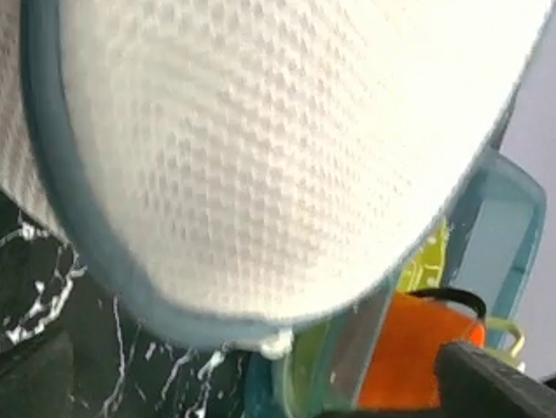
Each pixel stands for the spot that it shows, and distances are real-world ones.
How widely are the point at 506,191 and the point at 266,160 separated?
0.510 metres

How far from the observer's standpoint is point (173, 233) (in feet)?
0.441

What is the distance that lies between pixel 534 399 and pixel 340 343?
252 millimetres

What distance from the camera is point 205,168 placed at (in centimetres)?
12.9

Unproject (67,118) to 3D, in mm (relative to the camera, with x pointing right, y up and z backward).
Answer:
(-33, 14, -109)

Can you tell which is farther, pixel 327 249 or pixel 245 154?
pixel 327 249

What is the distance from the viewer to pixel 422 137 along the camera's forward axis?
175mm

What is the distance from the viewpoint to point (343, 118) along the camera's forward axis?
147 millimetres

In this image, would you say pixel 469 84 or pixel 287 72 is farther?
pixel 469 84

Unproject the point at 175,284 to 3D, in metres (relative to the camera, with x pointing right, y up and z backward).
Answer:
(-0.022, -0.016, -0.142)

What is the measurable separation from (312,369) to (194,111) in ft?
0.894

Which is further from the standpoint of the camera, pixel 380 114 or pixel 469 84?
pixel 469 84

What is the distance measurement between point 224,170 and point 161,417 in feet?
0.878

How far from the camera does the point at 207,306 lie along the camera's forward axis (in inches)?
5.99

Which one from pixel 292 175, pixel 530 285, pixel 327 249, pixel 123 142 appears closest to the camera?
pixel 123 142

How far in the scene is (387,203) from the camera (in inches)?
7.03

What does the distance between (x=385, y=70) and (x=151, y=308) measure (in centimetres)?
7.1

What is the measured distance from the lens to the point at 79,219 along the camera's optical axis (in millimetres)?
121

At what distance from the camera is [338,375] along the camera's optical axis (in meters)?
0.358

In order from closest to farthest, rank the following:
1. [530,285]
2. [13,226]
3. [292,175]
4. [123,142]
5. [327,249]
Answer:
[123,142]
[292,175]
[327,249]
[13,226]
[530,285]

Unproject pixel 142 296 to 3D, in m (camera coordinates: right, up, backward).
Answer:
(-0.028, -0.018, -0.138)

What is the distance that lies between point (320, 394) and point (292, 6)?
275 mm

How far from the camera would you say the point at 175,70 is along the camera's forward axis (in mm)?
114
